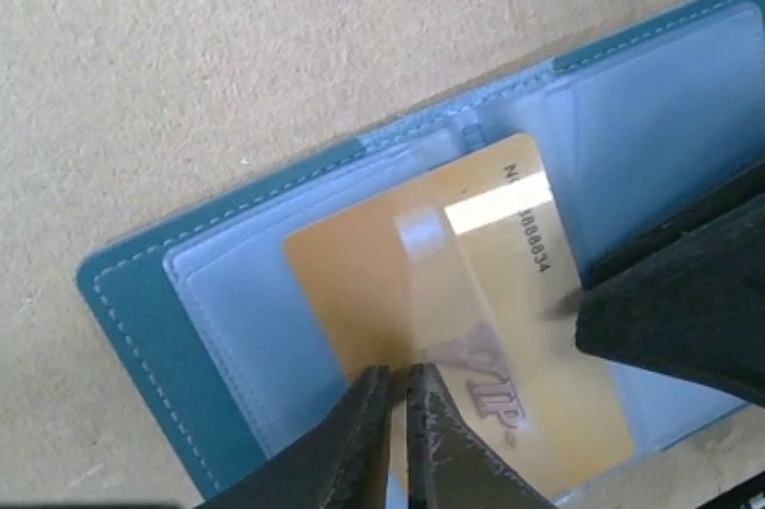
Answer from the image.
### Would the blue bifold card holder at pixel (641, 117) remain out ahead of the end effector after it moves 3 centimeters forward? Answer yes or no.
Yes.

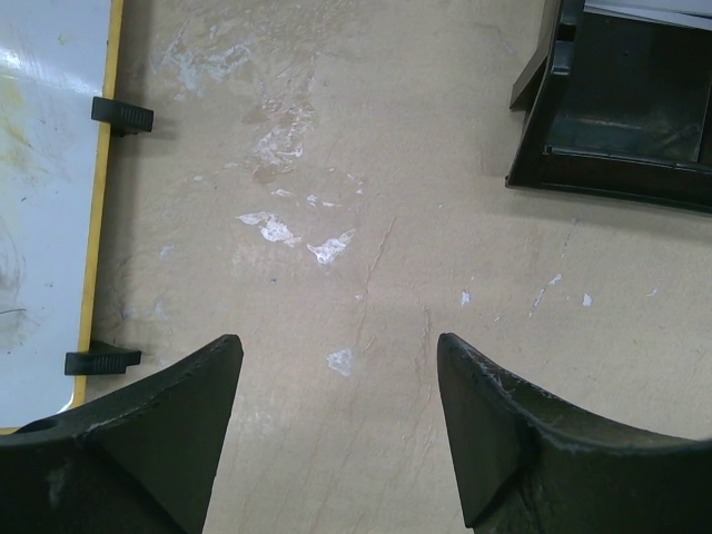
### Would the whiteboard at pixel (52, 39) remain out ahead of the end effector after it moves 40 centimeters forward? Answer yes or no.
No.

